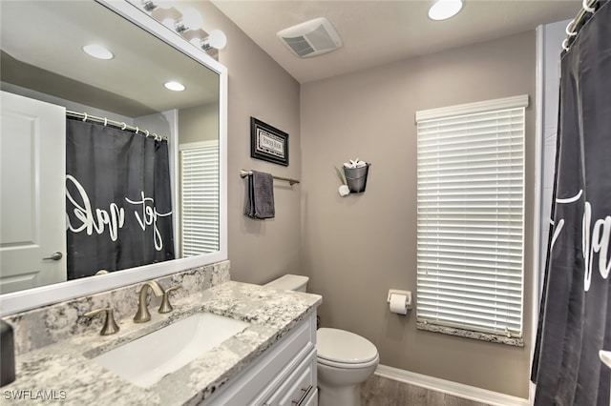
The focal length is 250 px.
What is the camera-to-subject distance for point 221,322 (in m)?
1.04

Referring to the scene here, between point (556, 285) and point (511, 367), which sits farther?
point (511, 367)

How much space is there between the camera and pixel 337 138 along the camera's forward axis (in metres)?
2.16

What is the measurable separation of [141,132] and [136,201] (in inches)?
11.4

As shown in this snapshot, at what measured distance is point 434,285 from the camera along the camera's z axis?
1848mm

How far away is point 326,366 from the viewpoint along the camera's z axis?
148 centimetres

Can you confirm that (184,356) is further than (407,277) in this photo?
No

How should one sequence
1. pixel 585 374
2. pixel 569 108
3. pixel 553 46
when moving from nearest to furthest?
pixel 585 374
pixel 569 108
pixel 553 46

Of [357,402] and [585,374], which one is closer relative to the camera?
[585,374]

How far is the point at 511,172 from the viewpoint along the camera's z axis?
1672 mm

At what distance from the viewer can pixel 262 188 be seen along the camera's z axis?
1.68 metres

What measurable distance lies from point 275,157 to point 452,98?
1.34 meters

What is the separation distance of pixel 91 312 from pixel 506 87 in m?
2.47

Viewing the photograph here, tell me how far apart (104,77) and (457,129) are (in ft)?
6.60

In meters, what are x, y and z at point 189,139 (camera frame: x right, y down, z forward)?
(-0.58, -0.32, 1.28)

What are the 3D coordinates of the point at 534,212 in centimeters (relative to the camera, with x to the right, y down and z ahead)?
(146, 6, 162)

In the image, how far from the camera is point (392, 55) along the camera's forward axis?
6.18 feet

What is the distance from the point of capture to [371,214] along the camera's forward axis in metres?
2.03

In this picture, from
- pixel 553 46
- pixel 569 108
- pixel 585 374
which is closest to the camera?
pixel 585 374

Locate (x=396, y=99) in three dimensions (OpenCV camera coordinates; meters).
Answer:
(0.70, -0.80, 1.96)

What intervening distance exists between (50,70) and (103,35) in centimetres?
24

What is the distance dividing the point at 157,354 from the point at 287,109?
6.01 feet

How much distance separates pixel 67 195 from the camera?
837 millimetres
